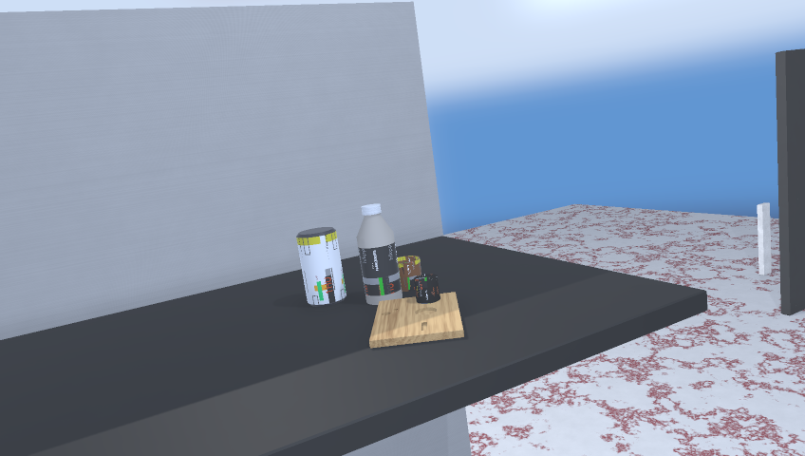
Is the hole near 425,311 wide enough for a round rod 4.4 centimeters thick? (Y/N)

N.

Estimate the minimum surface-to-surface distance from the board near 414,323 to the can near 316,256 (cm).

8.5

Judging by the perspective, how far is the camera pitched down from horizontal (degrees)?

10

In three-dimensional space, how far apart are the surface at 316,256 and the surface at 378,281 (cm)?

11.0

